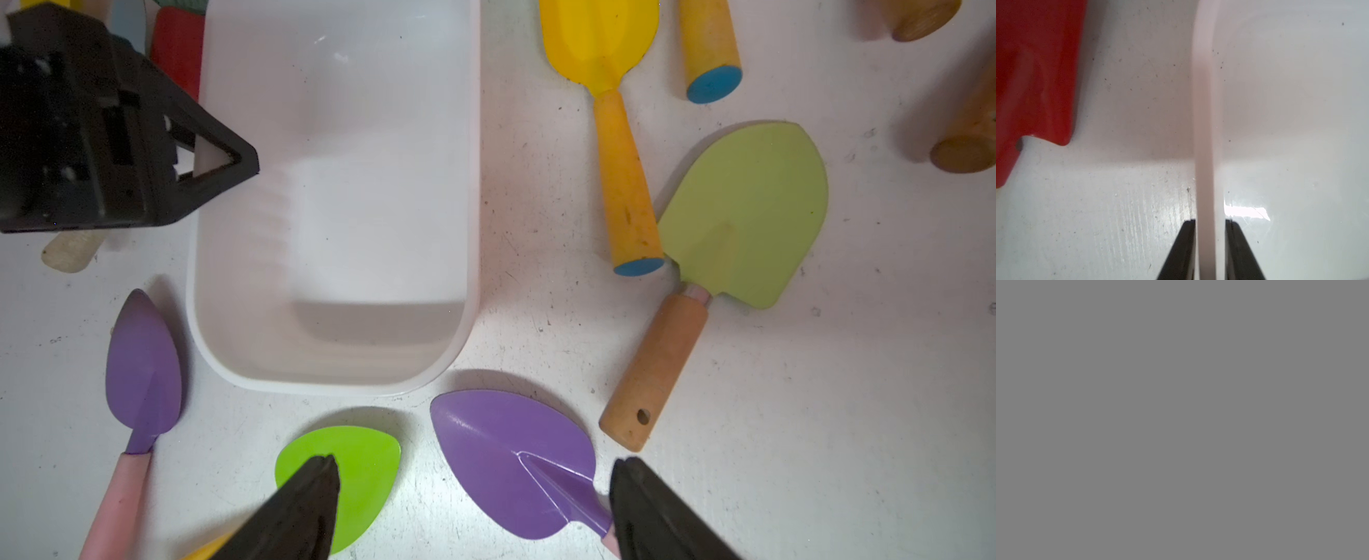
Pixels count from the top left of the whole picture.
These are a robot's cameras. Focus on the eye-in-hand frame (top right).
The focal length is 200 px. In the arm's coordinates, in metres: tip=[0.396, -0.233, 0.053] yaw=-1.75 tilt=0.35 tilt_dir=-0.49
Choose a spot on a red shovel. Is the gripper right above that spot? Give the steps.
Red shovel: at (1013, 45)
Spot straight below the gripper: (1209, 233)
Error right in the picture ≈ -0.100 m
Error up in the picture ≈ 0.086 m
Picture right, in the arm's axes = (cos(yaw), sin(yaw)) = (cos(-1.75), sin(-1.75)) = (-0.178, -0.984)
Picture up, in the arm's axes = (-sin(yaw), cos(yaw)) = (0.984, -0.178)
Move = error right × picture right + error up × picture up = -0.100 × (-0.178, -0.984) + 0.086 × (0.984, -0.178) = (0.102, 0.083) m
Goal = tip + move = (0.396, -0.233) + (0.102, 0.083) = (0.498, -0.150) m
Distance to move = √(0.102² + 0.083²) = 0.132 m
Lined up (within 0.02 m)? 0.132 ≥ 0.02, so no
